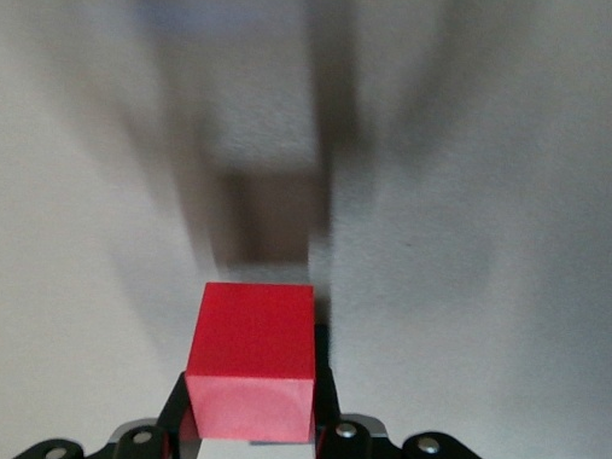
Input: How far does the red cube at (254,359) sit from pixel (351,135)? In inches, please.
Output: 2.9
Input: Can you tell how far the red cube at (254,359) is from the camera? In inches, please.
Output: 5.1
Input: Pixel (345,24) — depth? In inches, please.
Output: 4.9
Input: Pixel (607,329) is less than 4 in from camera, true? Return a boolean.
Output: False
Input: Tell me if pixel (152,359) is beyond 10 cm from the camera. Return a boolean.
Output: True
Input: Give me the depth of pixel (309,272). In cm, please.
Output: 18.2
